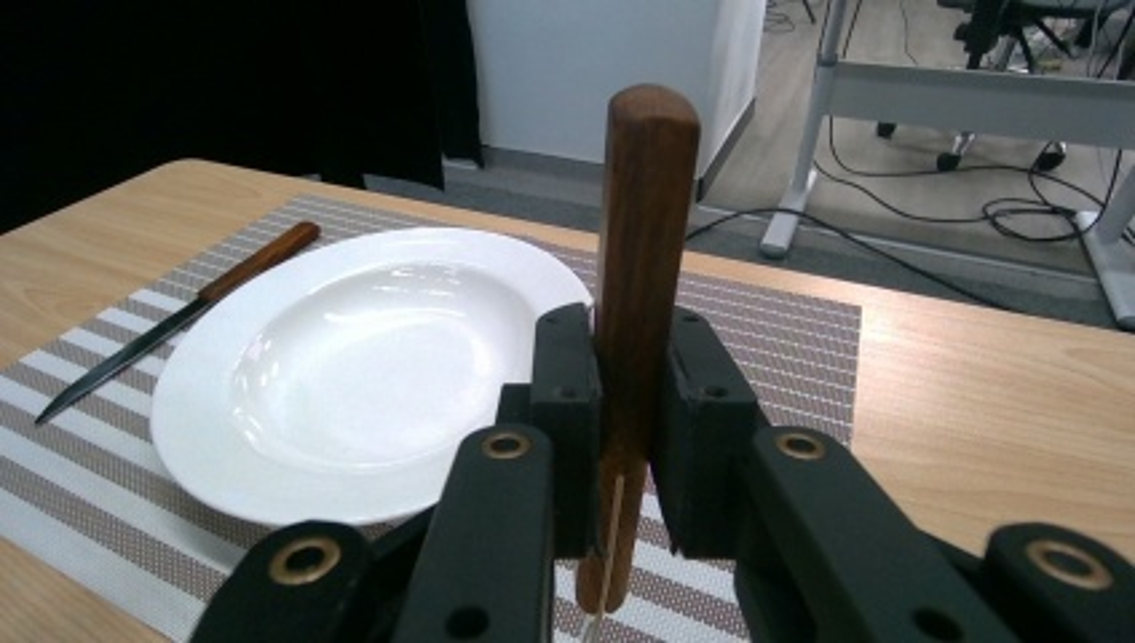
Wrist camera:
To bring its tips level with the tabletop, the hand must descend 5.7 inches.
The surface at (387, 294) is 0.7 inches above the tabletop.
